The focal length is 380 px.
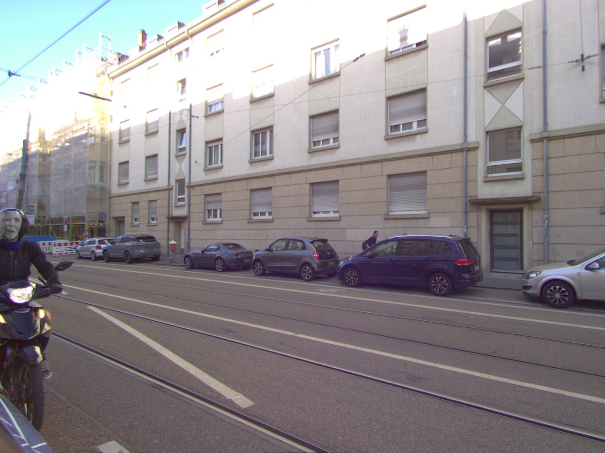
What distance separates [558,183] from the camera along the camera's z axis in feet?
38.9

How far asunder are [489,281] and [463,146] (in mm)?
4734

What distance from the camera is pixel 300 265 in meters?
13.5

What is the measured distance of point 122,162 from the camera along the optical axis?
30226 mm

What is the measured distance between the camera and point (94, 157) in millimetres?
30930

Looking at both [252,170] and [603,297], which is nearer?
[603,297]

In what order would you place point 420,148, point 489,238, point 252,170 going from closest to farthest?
point 489,238, point 420,148, point 252,170

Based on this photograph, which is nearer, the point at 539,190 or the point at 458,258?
the point at 458,258

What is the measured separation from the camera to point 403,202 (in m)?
15.3

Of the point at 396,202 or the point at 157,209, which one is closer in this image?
the point at 396,202

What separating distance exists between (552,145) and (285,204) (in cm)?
1148

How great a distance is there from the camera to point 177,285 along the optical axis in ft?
38.5

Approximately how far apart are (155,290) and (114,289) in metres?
1.24

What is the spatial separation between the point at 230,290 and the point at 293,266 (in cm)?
351

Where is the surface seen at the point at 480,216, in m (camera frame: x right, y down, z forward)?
(6.33, -0.36, 13.32)

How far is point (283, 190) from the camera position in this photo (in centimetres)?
1926

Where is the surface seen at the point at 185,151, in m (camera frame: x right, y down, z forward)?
(-8.34, -5.19, 26.99)

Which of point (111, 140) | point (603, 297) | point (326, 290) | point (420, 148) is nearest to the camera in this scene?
point (603, 297)

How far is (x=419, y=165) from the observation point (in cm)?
1474

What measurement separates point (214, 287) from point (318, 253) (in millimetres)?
4039

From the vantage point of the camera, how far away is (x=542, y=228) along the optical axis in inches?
477

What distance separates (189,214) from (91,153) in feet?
46.5

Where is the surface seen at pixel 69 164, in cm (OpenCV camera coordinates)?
(-1978, -515, 3232)
